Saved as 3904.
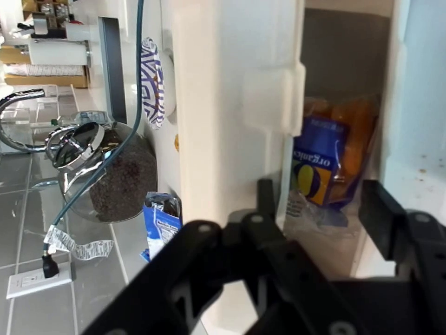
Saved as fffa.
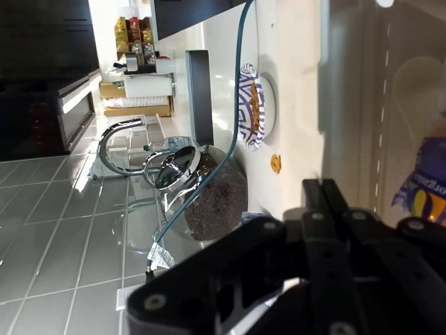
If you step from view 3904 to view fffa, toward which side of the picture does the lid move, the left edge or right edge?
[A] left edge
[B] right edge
B
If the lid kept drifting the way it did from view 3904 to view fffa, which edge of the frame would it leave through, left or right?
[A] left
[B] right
B
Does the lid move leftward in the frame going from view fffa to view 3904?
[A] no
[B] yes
B
